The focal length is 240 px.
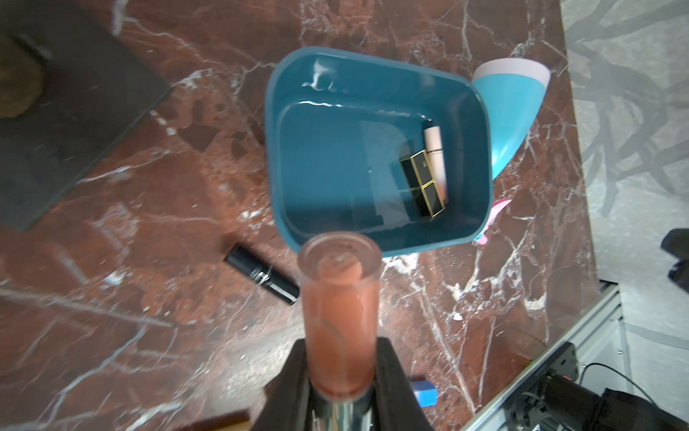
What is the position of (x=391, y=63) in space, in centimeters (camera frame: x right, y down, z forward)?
(4.4, -12.8, 21.8)

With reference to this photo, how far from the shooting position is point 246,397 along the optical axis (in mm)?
232

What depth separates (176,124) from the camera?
0.685 ft

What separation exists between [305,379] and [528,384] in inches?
19.87

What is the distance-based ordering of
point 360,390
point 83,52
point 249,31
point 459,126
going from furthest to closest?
point 459,126
point 249,31
point 83,52
point 360,390

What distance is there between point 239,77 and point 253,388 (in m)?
0.281

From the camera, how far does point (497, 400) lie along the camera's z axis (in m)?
0.379

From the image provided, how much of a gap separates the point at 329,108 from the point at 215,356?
0.254 m

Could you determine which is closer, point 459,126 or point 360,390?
point 360,390

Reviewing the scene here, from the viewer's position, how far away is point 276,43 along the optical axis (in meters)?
0.242

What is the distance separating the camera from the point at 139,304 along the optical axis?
19.9cm

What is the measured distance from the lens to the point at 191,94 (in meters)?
0.213

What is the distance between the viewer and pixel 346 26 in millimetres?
273

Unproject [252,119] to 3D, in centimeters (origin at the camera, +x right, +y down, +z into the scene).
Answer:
(-8.7, -8.6, 23.3)

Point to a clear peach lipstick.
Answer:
(340, 316)

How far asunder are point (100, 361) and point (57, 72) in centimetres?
20.7

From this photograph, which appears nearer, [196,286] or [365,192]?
[196,286]

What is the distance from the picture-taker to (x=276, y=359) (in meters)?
0.244
